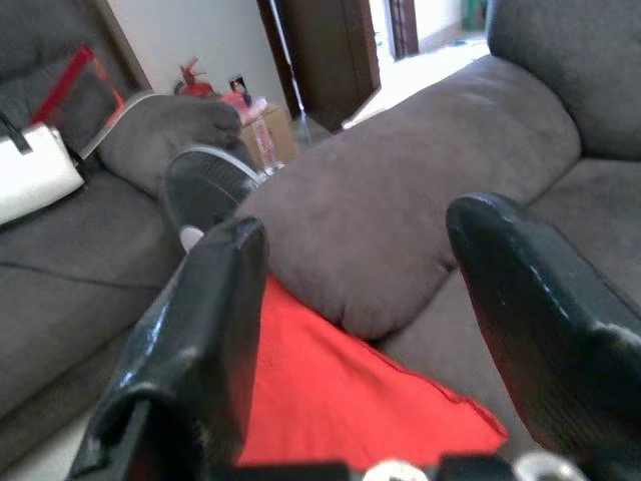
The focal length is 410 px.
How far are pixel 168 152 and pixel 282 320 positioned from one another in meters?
0.561

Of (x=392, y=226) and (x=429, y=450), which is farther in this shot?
(x=392, y=226)

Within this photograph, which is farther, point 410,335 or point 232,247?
point 410,335

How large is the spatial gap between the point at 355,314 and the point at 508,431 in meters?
0.189

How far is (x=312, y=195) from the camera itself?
0.516 m

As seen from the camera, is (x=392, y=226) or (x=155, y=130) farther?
(x=155, y=130)

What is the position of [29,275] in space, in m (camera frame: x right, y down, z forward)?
(-0.603, 0.088, 0.845)

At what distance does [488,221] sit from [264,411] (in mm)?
504

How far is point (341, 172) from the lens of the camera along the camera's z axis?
1.767 ft

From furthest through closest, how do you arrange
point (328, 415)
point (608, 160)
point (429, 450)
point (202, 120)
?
point (202, 120)
point (608, 160)
point (328, 415)
point (429, 450)

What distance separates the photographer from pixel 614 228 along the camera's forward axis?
51.4cm

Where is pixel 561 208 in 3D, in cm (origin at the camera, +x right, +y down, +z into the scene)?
(34.8, -3.4, 57.7)

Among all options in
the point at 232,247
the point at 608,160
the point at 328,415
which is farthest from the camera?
the point at 608,160

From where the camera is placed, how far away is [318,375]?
467 mm

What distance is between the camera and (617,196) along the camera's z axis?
22.43 inches

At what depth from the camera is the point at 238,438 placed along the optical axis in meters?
0.069

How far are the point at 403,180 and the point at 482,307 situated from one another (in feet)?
1.500

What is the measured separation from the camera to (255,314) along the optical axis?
8.1 centimetres

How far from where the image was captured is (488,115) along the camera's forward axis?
2.088ft

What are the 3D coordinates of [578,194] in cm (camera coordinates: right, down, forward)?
(38.7, -5.6, 59.9)

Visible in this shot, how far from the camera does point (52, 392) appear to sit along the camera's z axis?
0.906m

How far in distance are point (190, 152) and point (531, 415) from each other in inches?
30.59

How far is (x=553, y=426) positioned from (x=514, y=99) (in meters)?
0.716
